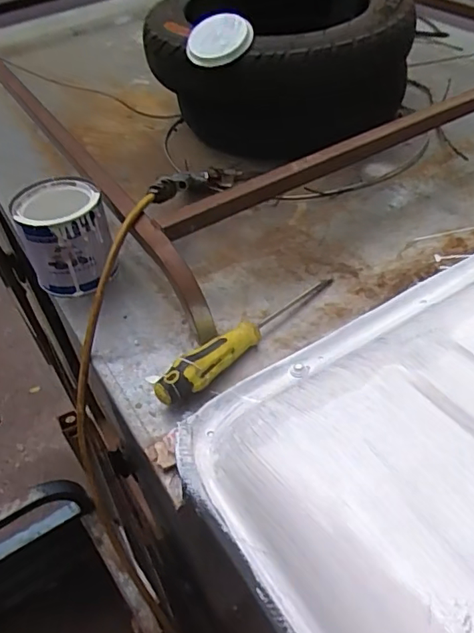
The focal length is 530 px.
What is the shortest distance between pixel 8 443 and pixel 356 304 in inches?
76.49

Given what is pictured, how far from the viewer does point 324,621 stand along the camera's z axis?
0.316 meters

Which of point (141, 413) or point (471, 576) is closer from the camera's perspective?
point (471, 576)

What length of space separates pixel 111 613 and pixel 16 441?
984 millimetres

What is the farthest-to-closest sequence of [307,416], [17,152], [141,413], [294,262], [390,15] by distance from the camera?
[17,152] → [390,15] → [294,262] → [141,413] → [307,416]

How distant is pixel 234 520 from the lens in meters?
0.370

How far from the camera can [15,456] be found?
2076mm

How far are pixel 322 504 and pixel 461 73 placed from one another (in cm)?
77.6

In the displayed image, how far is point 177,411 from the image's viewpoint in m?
0.452

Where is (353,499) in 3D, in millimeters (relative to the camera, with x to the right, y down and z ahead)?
(75, 117, 335)

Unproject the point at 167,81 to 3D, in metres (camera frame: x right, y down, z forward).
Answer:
(-0.091, -0.306, 0.709)

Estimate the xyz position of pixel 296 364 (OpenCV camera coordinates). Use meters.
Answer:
(0.053, 0.043, 0.469)

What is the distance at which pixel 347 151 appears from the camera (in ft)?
1.948

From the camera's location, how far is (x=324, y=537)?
1.085ft

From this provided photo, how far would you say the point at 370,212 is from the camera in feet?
2.088

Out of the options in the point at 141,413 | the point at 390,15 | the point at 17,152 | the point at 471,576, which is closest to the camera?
the point at 471,576

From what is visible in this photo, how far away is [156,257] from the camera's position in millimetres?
491

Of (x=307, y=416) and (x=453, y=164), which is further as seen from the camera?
(x=453, y=164)

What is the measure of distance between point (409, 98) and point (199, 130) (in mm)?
350

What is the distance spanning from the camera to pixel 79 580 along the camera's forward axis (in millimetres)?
1379

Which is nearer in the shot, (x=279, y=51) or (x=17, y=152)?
(x=279, y=51)

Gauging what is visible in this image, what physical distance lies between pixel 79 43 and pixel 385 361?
0.927m

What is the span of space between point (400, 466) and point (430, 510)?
0.032 m
